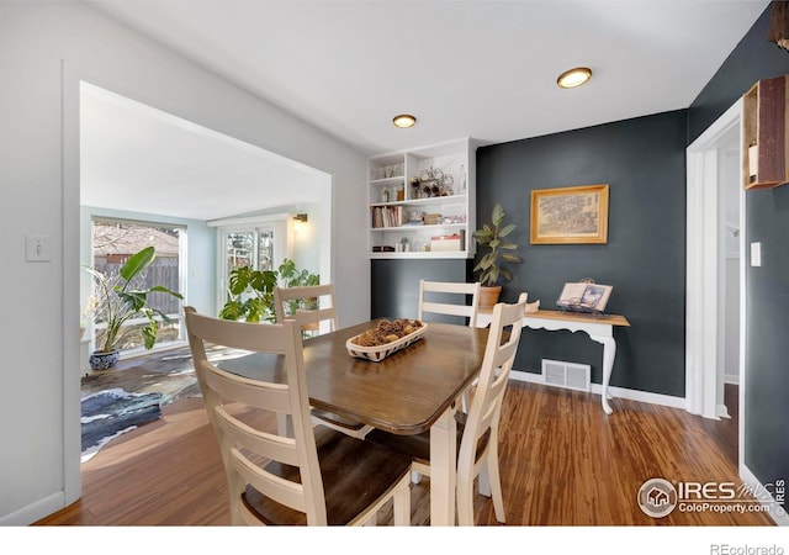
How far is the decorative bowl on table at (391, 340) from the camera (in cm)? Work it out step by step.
Endpoints: (351, 356), (418, 320)
Physical span ≈ 32.8 cm
Span in pixels = √((418 - 351)² + (356 - 320)²) = 76 px
Focal length ≈ 320 px
Distance = focal length × physical span / span in pixels = 320 × 32.8 / 76 = 138.1 cm
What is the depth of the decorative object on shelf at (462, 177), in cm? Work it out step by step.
Endpoints: (463, 164), (462, 194)
Physical span ≈ 31.8 cm
Span in pixels = √((463 - 462)² + (194 - 164)²) = 30 px
Distance = focal length × physical span / span in pixels = 320 × 31.8 / 30 = 339.2 cm
